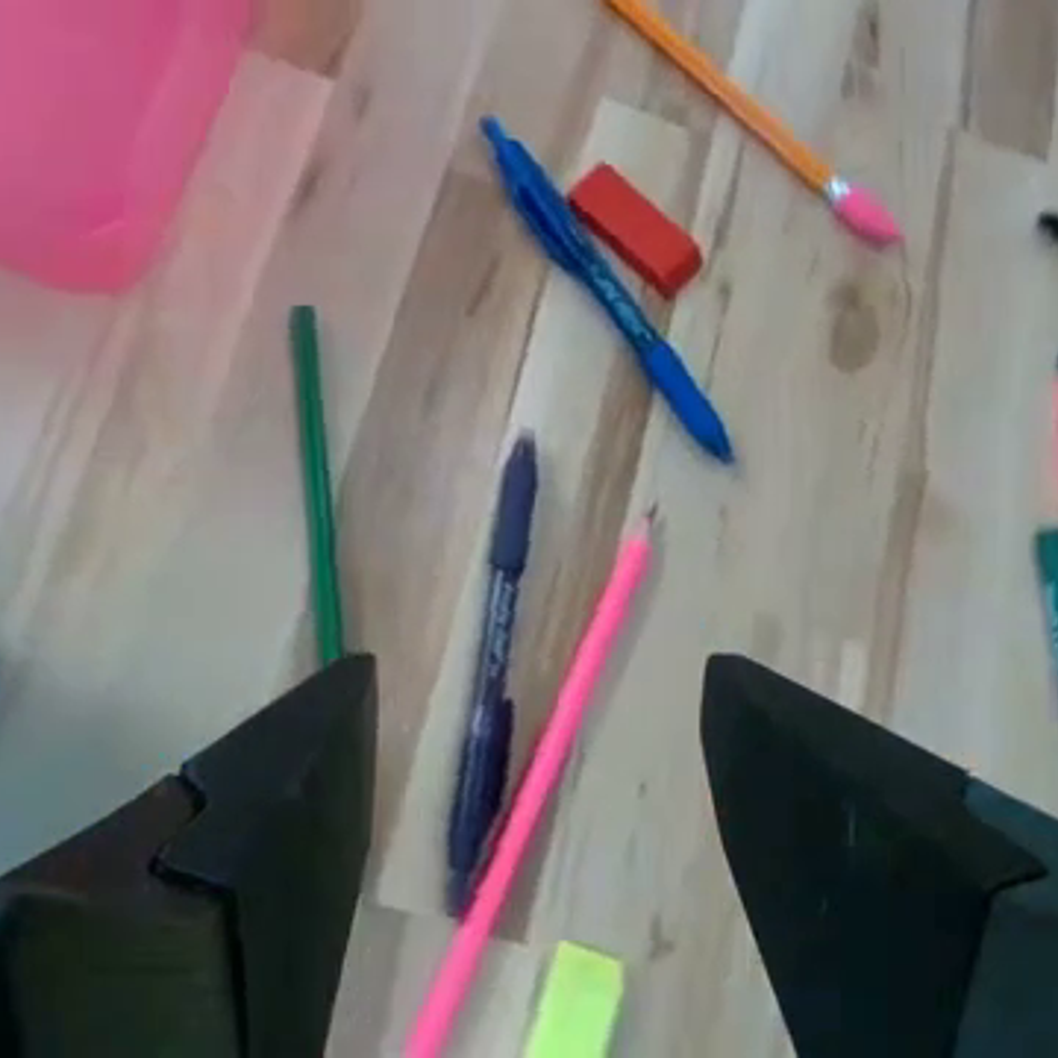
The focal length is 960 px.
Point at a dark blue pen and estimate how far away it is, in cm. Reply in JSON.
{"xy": [495, 630], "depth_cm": 28.3}
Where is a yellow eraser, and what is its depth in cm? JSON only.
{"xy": [568, 1003], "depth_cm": 26.3}
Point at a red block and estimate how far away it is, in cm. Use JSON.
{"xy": [639, 224], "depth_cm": 32.4}
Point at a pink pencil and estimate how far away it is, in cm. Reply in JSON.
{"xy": [568, 709], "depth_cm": 28.0}
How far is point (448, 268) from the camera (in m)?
0.314
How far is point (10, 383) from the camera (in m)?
0.280
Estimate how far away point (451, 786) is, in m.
0.274
